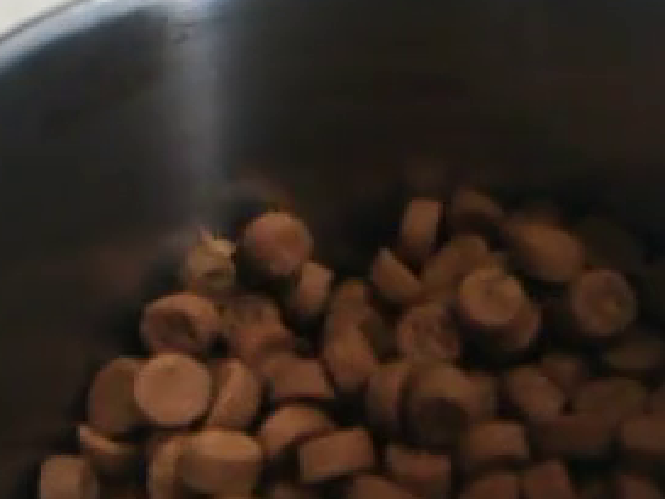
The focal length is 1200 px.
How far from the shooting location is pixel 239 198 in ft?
0.43

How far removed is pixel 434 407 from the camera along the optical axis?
105 millimetres

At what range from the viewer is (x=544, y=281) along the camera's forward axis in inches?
4.78

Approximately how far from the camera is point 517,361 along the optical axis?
115 mm

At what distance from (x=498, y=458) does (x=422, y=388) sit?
0.01 meters

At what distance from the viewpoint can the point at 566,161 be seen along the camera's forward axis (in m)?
0.13

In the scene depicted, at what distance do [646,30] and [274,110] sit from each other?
41 millimetres

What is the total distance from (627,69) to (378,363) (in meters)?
0.04

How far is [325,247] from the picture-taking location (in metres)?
0.14

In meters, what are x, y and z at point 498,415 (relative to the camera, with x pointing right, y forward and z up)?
(0.015, 0.107, -0.015)

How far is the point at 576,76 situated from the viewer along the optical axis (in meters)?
0.13

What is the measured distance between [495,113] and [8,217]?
0.175ft

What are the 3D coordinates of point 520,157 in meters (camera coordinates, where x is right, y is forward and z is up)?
(0.021, 0.134, 0.010)

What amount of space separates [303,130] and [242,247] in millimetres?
15

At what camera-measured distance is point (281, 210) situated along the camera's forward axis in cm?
13.3

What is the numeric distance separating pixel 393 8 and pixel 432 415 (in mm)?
48

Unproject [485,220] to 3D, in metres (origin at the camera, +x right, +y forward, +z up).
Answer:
(0.017, 0.130, 0.003)

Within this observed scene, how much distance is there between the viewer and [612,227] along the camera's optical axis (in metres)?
0.13
